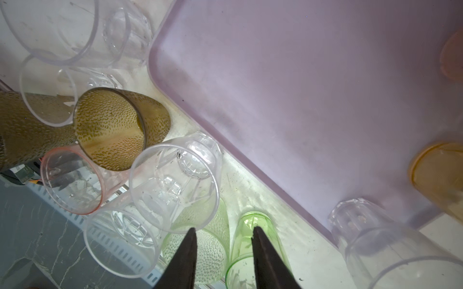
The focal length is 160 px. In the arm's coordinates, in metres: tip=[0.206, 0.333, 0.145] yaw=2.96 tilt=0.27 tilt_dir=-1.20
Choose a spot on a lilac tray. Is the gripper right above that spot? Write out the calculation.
Lilac tray: at (314, 84)
Going straight down, the gripper lands at: (234, 159)
Gap right in the image ≈ 0.089 m
Gap up in the image ≈ 0.090 m
Image right, in the arm's axes = (cos(yaw), sin(yaw)) = (cos(2.96), sin(2.96)) = (-0.984, 0.181)
Image up, in the arm's axes = (-sin(yaw), cos(yaw)) = (-0.181, -0.984)
Move = gap right * image right + gap up * image up = 0.089 * (-0.984, 0.181) + 0.090 * (-0.181, -0.984) = (-0.104, -0.072) m
Target = tip + move = (0.206, 0.333) + (-0.104, -0.072) = (0.102, 0.261) m
Length of the move = sqrt((-0.104)^2 + (-0.072)^2) = 0.126 m
Lined up (within 0.02 m)? 0.126 >= 0.02, so no
